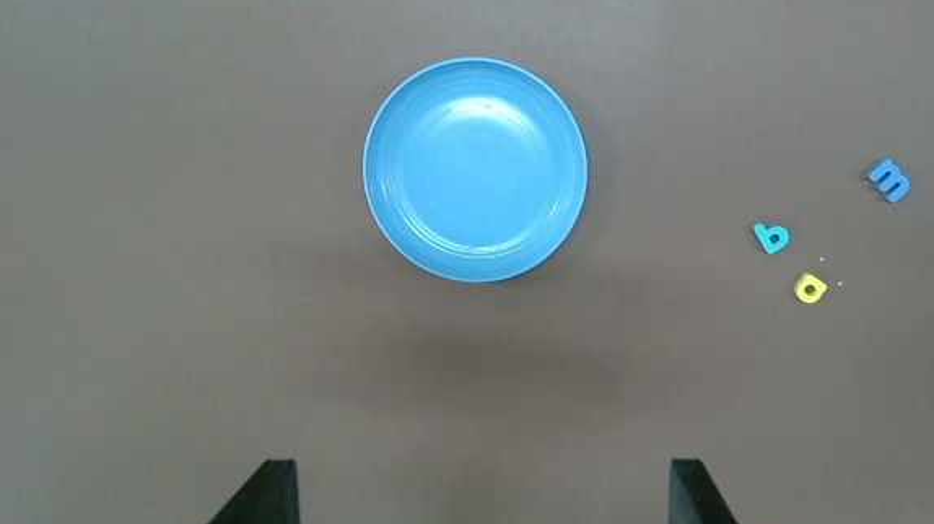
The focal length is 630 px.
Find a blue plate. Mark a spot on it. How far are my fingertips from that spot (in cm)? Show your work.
Where the fingertips would meet: pixel (486, 473), depth ≈ 16.4 cm
Blue plate: pixel (475, 150), depth ≈ 57.1 cm
Forward = object depth - fingertip depth = 57.1 - 16.4 = 40.7 cm
Right of the fingertips ≈ -3.5 cm
Down from the fingertips ≈ -13.9 cm
Straight-line distance = √(forward² + right² + down²) = √(40.7² + (-3.5)² + (-13.9)²) = 43.2 cm
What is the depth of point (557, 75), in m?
0.563
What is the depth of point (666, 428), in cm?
62.4
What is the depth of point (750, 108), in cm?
56.6
